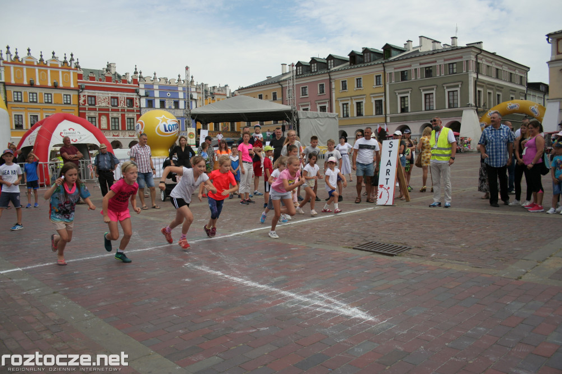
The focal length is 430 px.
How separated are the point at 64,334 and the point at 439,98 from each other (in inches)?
2060

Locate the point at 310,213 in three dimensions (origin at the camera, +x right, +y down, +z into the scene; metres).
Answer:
(0.67, 0.62, 9.94)

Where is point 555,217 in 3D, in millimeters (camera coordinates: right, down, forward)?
(5219, 575, 8179)

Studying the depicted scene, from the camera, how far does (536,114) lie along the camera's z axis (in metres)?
32.9

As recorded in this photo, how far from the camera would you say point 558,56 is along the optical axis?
4238 cm

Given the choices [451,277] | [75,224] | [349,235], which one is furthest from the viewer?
[75,224]

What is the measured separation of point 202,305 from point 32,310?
1637mm

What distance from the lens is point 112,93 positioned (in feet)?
218

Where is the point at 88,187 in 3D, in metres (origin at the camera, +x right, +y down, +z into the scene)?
(-8.99, 0.03, 20.14)

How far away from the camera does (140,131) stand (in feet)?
70.0

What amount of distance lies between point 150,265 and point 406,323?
3.59 m

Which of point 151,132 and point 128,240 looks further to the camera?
point 151,132

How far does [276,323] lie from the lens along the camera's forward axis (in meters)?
3.76

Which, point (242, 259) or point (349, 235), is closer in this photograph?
point (242, 259)

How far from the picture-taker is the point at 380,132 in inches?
707

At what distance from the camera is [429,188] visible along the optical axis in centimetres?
1406

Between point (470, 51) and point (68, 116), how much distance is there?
42.0 m

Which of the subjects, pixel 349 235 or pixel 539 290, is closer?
pixel 539 290

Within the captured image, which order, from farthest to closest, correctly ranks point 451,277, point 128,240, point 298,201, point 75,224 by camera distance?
point 298,201, point 75,224, point 128,240, point 451,277

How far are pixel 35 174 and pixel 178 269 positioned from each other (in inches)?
382

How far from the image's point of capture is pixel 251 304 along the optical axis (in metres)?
4.22

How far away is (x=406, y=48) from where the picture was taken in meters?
58.0

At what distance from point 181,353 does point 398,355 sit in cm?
162
